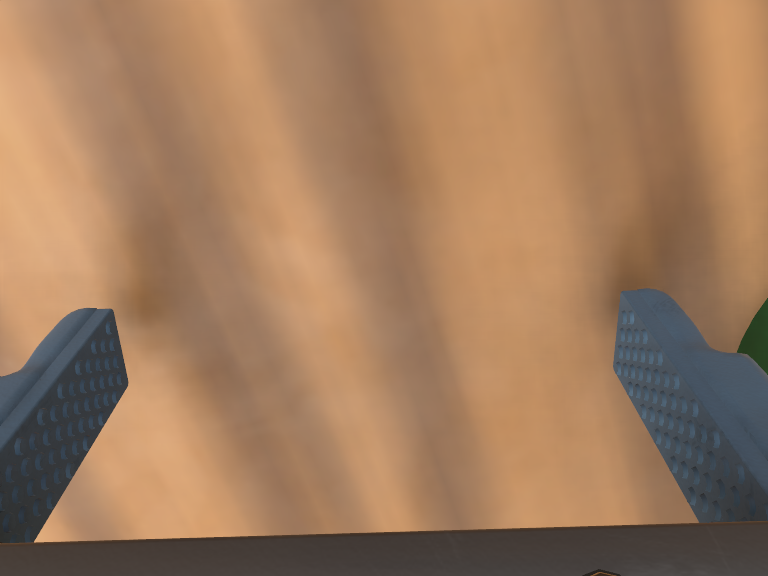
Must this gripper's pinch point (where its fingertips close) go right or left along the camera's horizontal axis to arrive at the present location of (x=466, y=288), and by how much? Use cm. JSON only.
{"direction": "right", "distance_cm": 2.3}

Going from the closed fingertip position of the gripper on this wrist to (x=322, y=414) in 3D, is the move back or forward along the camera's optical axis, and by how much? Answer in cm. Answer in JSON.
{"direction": "forward", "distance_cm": 2.5}

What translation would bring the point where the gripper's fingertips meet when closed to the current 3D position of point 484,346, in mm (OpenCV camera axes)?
(29, 3, 17)

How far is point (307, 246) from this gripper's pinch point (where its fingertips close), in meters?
0.03

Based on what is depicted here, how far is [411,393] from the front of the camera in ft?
0.61

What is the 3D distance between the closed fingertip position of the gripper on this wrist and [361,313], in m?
0.01

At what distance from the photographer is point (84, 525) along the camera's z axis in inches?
8.03

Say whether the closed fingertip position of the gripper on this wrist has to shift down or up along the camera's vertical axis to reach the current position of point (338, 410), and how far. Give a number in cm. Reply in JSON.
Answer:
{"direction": "down", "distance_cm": 2.0}

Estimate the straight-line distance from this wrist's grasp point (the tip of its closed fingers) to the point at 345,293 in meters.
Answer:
0.02

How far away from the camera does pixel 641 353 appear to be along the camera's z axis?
14.4 cm

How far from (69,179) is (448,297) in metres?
0.09

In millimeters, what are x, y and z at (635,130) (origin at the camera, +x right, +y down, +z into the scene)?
(55, -34, 158)

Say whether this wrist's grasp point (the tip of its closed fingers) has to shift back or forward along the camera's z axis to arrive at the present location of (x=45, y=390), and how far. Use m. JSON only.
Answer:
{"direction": "back", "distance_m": 0.034}

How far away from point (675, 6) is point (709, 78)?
17 millimetres

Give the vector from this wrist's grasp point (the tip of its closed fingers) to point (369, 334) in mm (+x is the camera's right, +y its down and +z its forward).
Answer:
(0, 0, 16)

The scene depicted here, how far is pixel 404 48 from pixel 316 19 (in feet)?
0.06

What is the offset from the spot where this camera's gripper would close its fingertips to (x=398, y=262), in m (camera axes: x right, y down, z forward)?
(0.007, -0.017, 0.008)

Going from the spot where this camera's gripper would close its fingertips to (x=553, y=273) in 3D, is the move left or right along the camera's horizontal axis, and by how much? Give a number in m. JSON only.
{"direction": "right", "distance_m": 0.044}

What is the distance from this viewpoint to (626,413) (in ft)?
0.62

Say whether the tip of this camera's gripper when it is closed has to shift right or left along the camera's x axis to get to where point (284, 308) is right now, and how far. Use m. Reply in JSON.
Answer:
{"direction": "left", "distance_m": 0.020}
